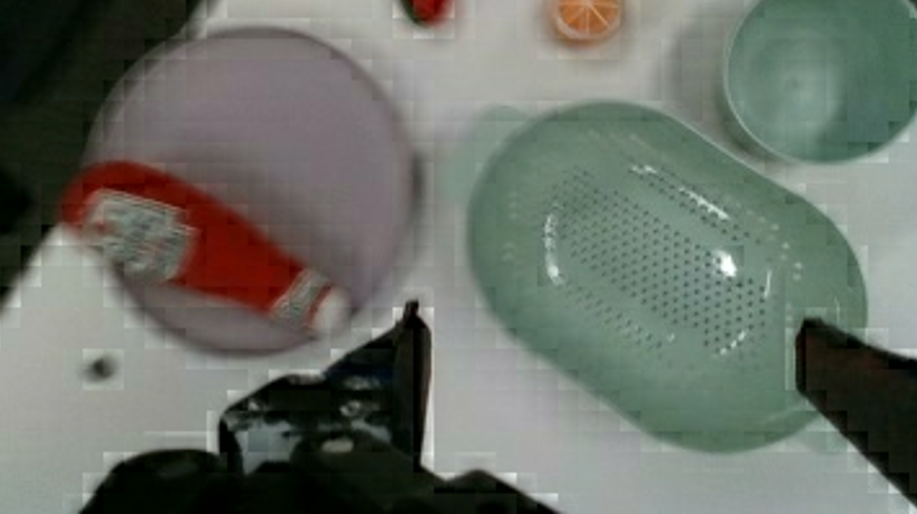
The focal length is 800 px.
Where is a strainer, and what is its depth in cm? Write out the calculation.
Pixel: (657, 269)
Edges: (589, 389), (732, 156)
Size in pixels = √((732 − 589)² + (389 − 156)²) = 273 px
True size ≈ 18.4 cm
Distance = focal length × true size ÷ size in pixels = 800 × 18.4 ÷ 273 = 53.9 cm
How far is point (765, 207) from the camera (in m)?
0.53
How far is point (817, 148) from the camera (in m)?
0.55
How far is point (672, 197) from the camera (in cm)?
53.6
